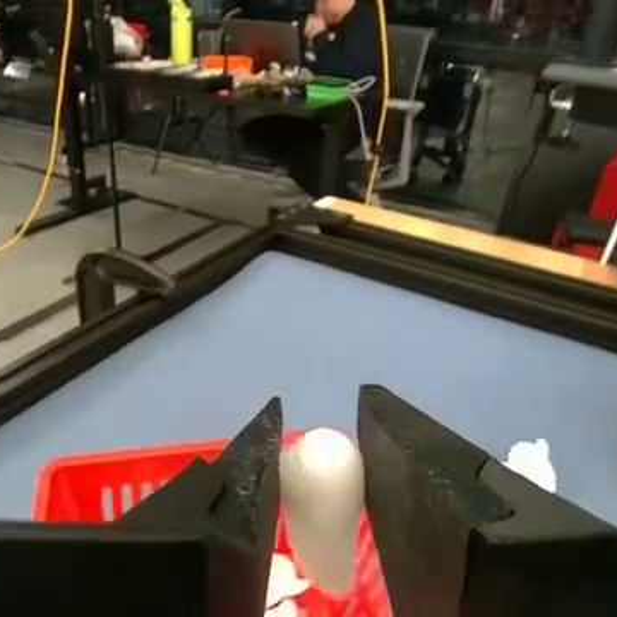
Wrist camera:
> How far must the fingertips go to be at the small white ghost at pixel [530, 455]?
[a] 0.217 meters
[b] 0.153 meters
[a]
